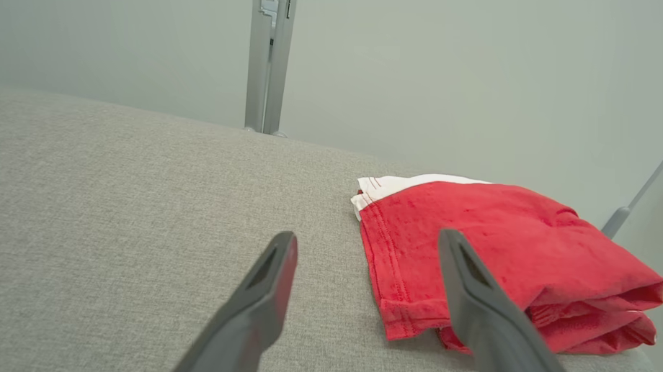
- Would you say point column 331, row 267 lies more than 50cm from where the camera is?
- No
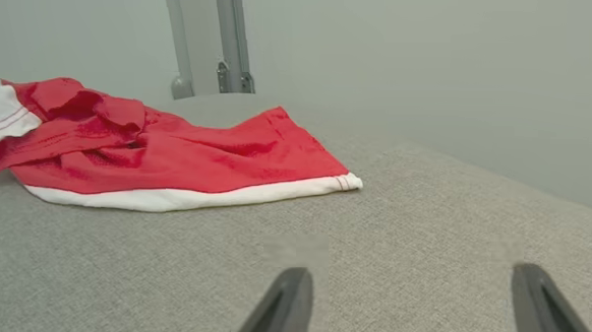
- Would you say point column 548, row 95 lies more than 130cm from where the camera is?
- No
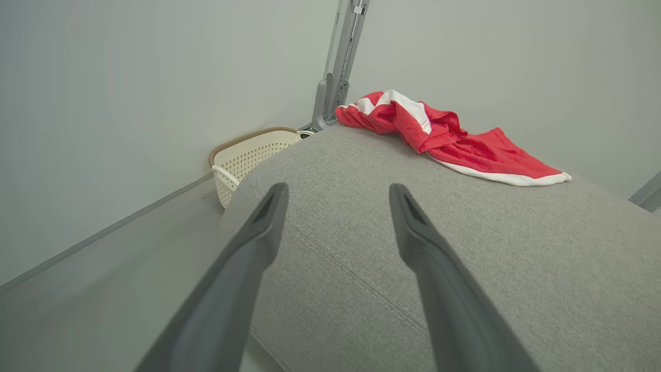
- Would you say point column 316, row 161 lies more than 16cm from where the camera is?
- Yes
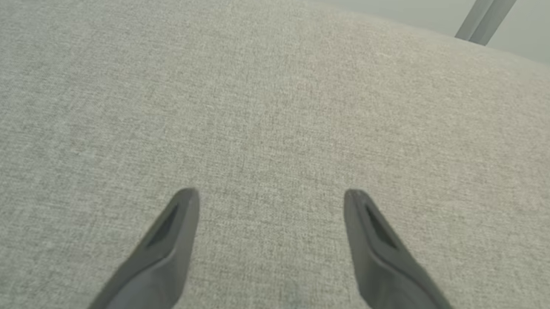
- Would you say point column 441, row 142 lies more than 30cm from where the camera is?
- No
